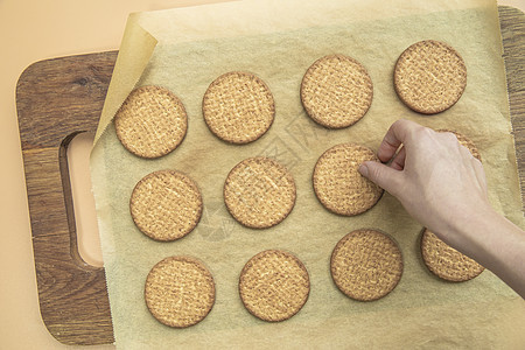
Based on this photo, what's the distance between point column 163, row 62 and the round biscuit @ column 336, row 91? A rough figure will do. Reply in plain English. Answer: My estimate is 16 cm.
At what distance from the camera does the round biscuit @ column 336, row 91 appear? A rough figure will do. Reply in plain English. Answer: Roughly 59 cm.
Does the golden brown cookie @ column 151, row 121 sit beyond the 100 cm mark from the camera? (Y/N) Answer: N
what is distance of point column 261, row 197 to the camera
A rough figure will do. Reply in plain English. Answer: I'd say 59 cm.
